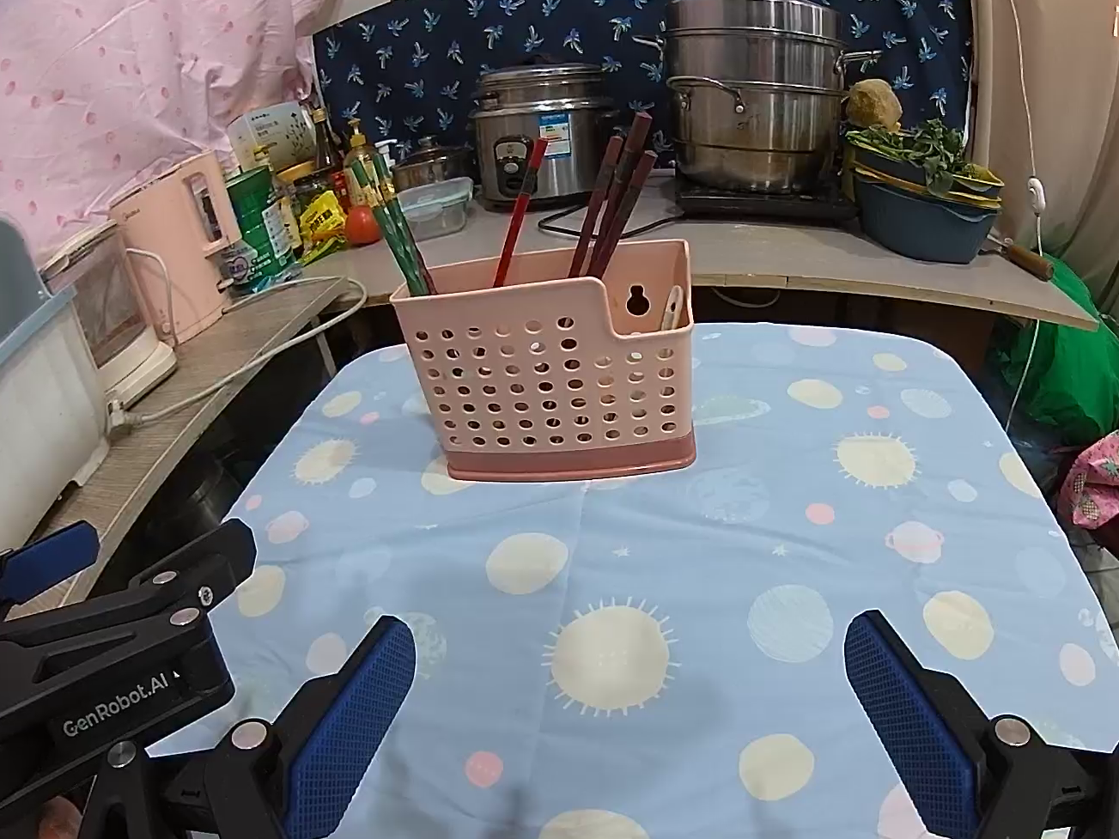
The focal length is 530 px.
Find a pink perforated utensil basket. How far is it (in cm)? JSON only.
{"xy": [548, 378], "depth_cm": 32.4}
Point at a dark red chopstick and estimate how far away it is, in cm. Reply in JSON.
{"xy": [538, 149], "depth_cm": 28.7}
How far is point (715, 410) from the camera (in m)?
0.419
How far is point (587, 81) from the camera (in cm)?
70.7
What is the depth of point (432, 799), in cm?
21.2
